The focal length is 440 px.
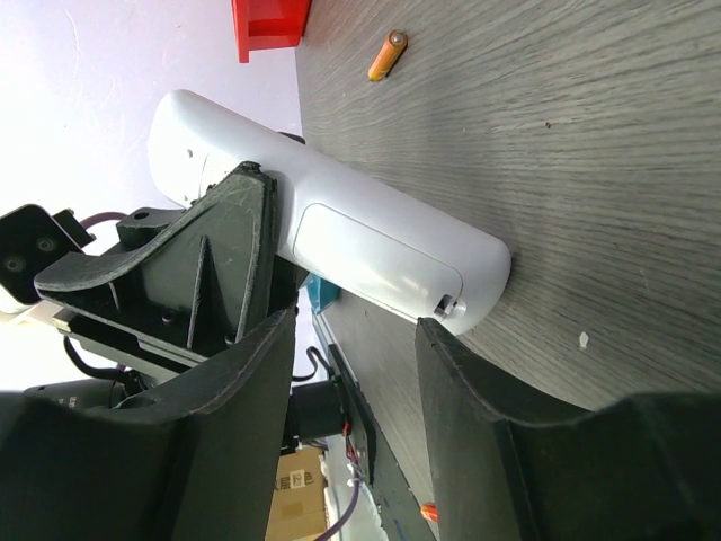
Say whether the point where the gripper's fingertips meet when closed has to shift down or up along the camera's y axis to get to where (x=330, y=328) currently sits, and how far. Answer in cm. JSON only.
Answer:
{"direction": "down", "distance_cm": 6.2}

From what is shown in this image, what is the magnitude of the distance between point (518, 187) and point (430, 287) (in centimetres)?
4.4

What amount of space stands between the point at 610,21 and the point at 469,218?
90 mm

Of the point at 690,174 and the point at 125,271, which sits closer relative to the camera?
the point at 690,174

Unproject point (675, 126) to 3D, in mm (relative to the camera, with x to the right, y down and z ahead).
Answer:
(65, -30, 91)

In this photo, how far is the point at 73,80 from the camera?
603 millimetres

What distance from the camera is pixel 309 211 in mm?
153

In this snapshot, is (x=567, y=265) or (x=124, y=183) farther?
(x=124, y=183)

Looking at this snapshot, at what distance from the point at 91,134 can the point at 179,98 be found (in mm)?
588

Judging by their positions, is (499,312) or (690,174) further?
(499,312)

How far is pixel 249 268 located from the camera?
161mm

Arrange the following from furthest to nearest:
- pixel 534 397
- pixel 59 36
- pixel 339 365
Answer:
pixel 59 36, pixel 339 365, pixel 534 397

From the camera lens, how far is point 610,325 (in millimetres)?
115

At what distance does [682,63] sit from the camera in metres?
0.09

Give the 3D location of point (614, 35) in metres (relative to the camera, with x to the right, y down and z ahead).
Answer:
(0.059, -0.055, 0.102)

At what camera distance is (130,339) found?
19.6 centimetres

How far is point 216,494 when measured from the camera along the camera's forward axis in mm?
71

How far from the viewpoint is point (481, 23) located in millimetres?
156

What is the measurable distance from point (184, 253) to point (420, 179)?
0.404 ft

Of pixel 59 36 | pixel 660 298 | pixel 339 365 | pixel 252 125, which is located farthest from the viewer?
pixel 59 36

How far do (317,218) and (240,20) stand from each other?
1.220ft

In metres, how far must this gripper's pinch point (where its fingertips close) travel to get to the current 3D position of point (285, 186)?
0.05

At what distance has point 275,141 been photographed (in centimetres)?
15.6

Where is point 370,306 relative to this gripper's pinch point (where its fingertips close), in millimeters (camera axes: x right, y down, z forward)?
(9, 12, 223)

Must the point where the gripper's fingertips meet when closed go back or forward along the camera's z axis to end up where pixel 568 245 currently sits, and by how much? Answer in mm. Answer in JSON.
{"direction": "back", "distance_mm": 22}

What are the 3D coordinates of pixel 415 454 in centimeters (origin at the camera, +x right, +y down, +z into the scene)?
(3.6, 12.5, 29.8)

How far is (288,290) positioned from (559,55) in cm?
14.5
